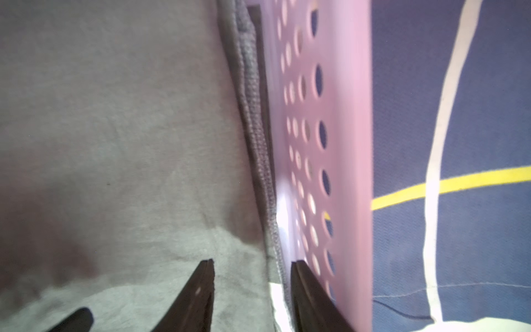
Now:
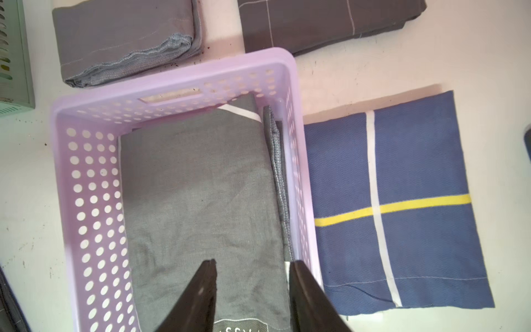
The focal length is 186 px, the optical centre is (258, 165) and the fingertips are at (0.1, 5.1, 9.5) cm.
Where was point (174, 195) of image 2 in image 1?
[42, 177]
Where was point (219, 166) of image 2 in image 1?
[128, 114]
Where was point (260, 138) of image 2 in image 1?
[210, 42]
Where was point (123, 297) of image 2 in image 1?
out of view
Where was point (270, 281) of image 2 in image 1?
[245, 313]
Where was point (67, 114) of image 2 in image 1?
out of view
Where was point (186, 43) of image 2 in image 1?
out of view
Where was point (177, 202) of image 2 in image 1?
[52, 191]
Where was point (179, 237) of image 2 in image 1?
[77, 249]
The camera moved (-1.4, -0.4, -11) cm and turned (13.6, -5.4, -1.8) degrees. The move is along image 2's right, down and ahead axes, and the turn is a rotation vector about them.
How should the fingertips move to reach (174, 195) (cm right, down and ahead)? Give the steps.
In image 1: (42, 177)
Lens distortion: small
With the camera's turn undone = (42, 177) rotated by (-13.6, 5.4, 1.8) degrees = (71, 213)
Shift in x = 71 − 174 = -103 px
Pixels from centre = 71 − 258 = -187 px
Depth = (focal length × move right − pixels from centre × move ahead) ÷ shift = (186 × (-1.4) − (-187) × (-11)) ÷ (-103) = (-260.4 − 2057) ÷ (-103) = -2317.4 ÷ (-103) = 22.5 cm
Right of the camera ≈ -10.1 cm
Down from the camera ≈ 3.3 cm
From the fingertips = (right, down, depth) − fingertips = (-10.1, 3.3, 22.5) − (0.1, 5.1, 9.5) = (-10.2, -1.8, 13.0) cm
Between the fingers? no
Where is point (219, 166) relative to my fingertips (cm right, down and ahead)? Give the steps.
In image 1: (128, 114)
Lens distortion: small
With the camera's turn undone = (128, 114) rotated by (-13.6, 5.4, 1.8) degrees = (157, 158)
Shift in x = 157 − 219 = -62 px
Pixels from centre = 157 − 258 = -101 px
Depth = (focal length × move right − pixels from centre × move ahead) ÷ shift = (186 × (-1.4) − (-101) × (-11)) ÷ (-62) = (-260.4 − 1111) ÷ (-62) = -1371.4 ÷ (-62) = 22.1 cm
Right of the camera = (x − centre x) × depth ÷ focal length = (219 − 258) × 22.1 ÷ 186 = -4.6 cm
Down from the camera = (y − centre y) × depth ÷ focal length = (166 − 165) × 22.1 ÷ 186 = 0.1 cm
From the fingertips = (right, down, depth) − fingertips = (-4.6, 0.1, 22.1) − (0.1, 5.1, 9.5) = (-4.7, -5.0, 12.6) cm
Between the fingers? no
